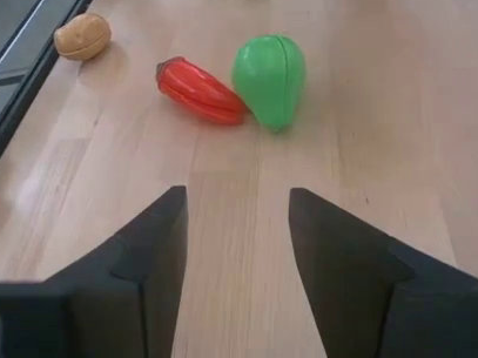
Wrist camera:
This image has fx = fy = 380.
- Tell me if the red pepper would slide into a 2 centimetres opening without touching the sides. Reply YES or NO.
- NO
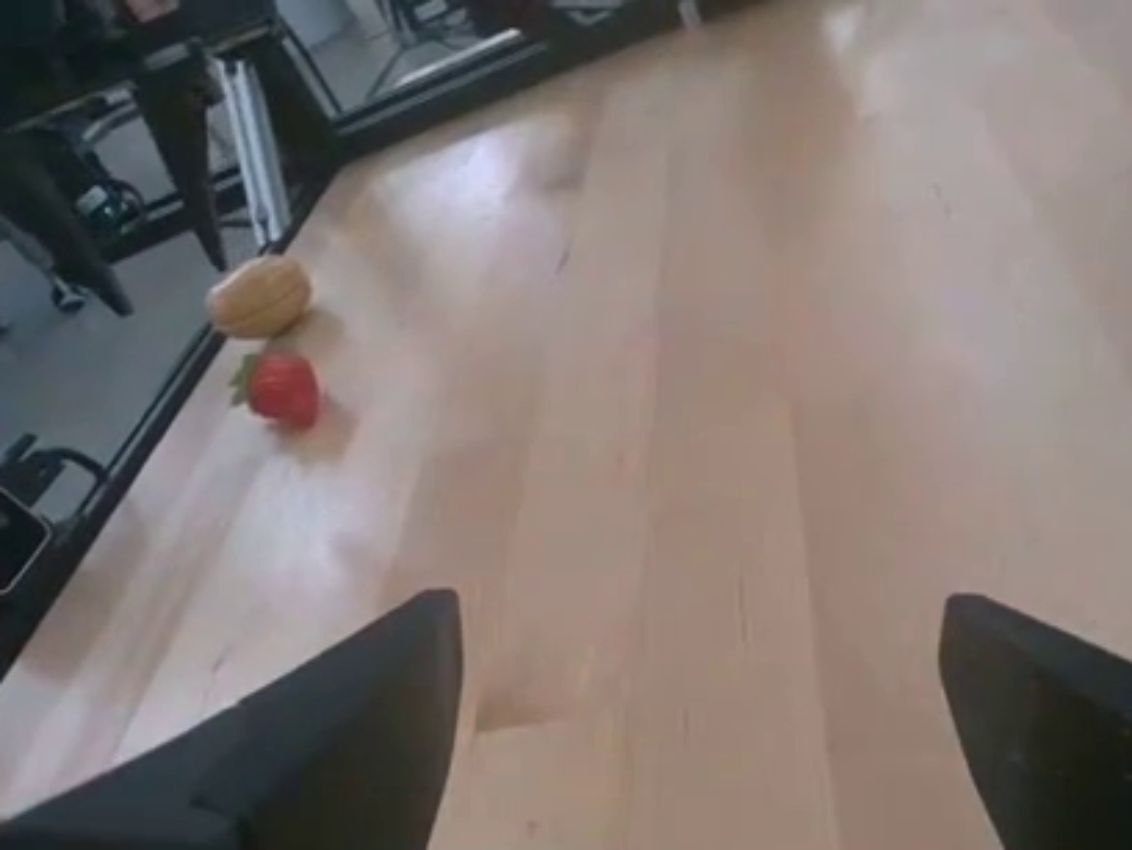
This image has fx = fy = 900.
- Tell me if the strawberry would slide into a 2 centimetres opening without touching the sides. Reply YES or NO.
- NO
